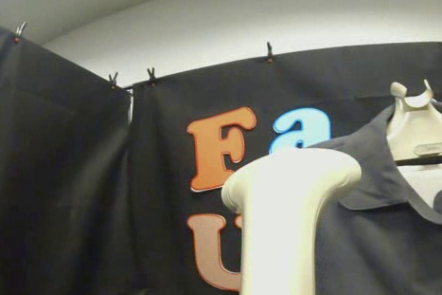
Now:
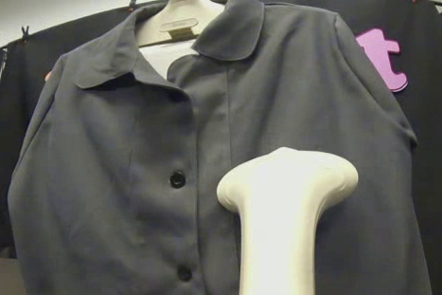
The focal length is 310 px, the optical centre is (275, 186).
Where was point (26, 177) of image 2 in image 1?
hidden
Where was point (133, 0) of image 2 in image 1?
[270, 49]
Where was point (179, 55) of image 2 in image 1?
[440, 185]
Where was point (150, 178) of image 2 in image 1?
out of view
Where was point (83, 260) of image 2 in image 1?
out of view
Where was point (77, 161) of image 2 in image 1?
[356, 277]
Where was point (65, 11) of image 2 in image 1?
[187, 52]
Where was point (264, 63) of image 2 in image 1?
out of view
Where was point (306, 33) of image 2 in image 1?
out of view
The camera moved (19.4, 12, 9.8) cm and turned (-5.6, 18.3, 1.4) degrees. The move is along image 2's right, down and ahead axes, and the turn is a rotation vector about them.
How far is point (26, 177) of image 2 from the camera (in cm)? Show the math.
Match in image 1: hidden, so can't triangulate
Depth ≈ 26.2 cm
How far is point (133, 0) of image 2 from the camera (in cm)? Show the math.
Match in image 1: (270, 49)
Lens distortion: too large to triangulate
Depth ≈ 98.6 cm
